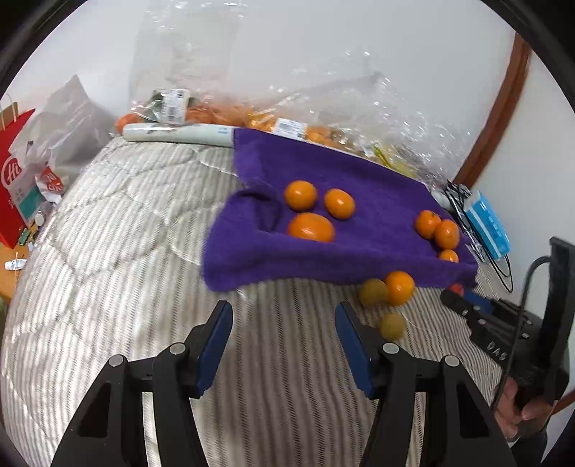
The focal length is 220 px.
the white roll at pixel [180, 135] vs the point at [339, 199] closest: point at [339, 199]
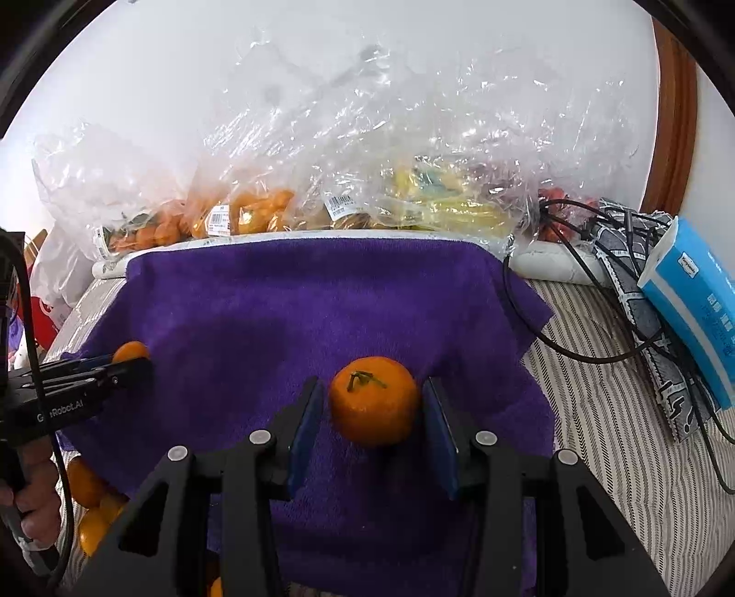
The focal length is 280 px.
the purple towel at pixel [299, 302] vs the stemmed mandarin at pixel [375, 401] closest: stemmed mandarin
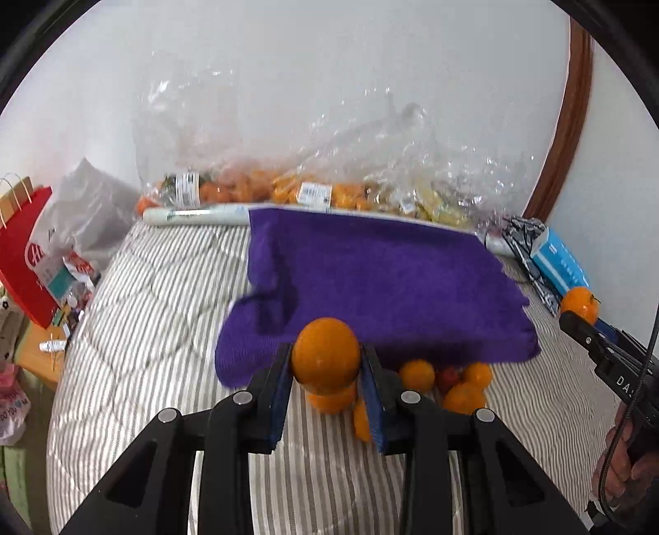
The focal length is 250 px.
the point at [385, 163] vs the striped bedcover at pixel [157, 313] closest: striped bedcover at pixel [157, 313]
